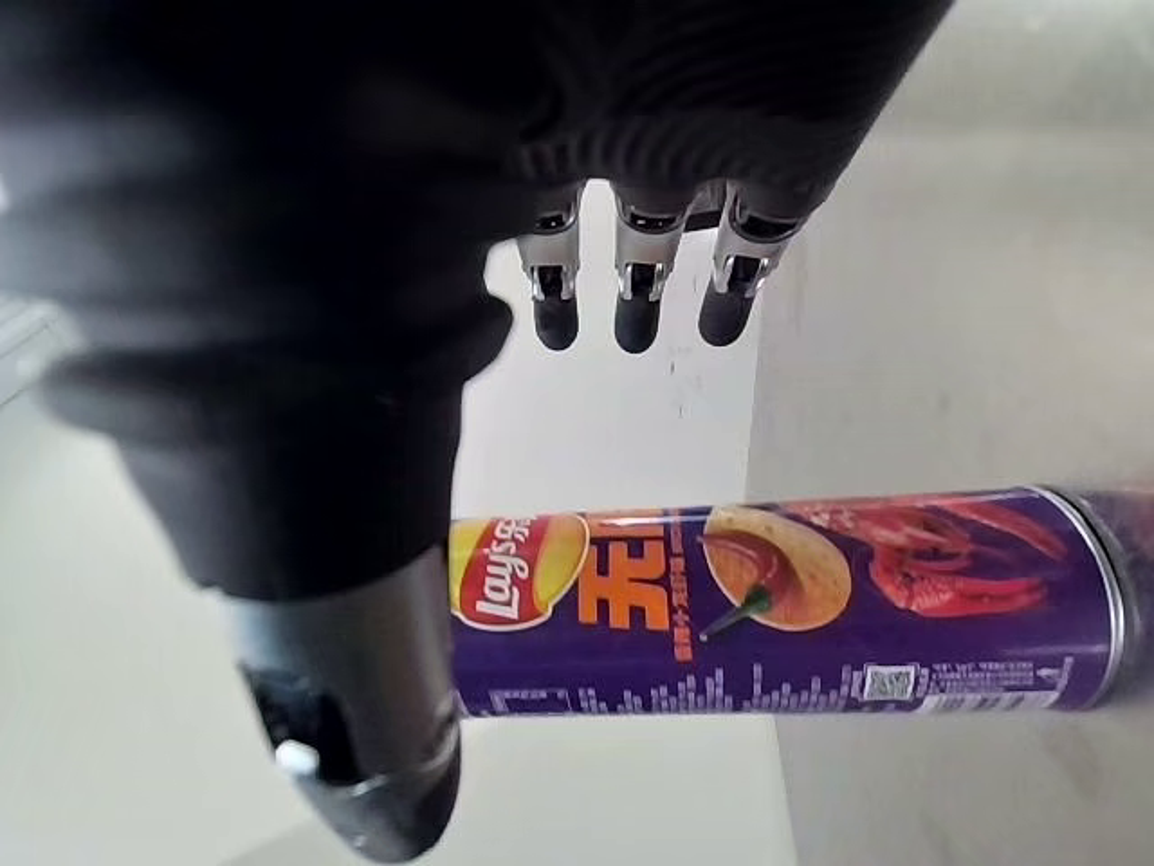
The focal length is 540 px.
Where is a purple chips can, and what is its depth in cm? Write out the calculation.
Pixel: (943, 603)
Endpoints: (790, 504), (796, 712)
Span in the image = sqrt((796 - 790)**2 + (712 - 504)**2) = 208 px
Real span ~ 5.7 cm
Depth = focal length * real span / span in the image = 540 * 5.7 / 208 = 14.8 cm
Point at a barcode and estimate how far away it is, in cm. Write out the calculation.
Pixel: (888, 681)
Endpoints: (863, 684), (914, 681)
Span in the image = sqrt((914 - 863)**2 + (684 - 681)**2) = 51 px
Real span ~ 1.4 cm
Depth = focal length * real span / span in the image = 540 * 1.4 / 51 = 14.8 cm
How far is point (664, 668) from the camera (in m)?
0.142
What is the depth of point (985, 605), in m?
0.145
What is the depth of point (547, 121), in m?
0.058
